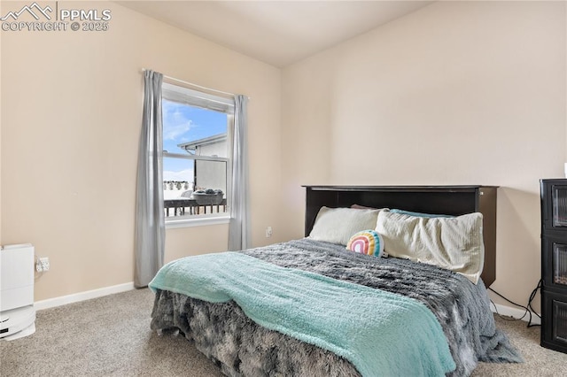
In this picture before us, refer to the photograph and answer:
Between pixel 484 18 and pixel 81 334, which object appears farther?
pixel 484 18

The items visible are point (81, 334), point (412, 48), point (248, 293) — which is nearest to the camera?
point (248, 293)

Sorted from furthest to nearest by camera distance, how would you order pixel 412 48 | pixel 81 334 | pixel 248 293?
pixel 412 48 → pixel 81 334 → pixel 248 293

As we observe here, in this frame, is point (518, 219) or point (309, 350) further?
point (518, 219)

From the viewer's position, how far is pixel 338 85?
3412 mm

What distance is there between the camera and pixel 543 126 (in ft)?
6.91

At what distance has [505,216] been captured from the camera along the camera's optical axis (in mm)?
2266

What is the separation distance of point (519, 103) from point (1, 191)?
12.8 ft

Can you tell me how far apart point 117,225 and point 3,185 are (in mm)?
853

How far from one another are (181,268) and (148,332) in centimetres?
57

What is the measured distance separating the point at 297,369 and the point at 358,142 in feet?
8.34

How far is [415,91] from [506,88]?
27.9 inches

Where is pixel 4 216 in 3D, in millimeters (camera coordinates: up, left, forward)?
(-208, 2080, 2199)

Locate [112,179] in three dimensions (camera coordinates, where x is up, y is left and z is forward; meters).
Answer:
(0.09, 1.58, 2.71)

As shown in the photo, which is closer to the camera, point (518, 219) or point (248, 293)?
point (248, 293)

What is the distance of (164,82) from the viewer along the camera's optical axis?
9.99ft

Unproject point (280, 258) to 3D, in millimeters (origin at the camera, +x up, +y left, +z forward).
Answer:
(-492, 22, 2057)

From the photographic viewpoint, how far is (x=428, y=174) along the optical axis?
2.67 meters

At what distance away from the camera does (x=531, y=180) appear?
7.06 feet

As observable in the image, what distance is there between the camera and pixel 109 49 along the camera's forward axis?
2.68 metres

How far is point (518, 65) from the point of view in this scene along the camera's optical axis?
2.20 meters

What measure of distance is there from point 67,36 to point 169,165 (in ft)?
4.54

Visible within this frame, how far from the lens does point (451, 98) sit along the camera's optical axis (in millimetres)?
2531
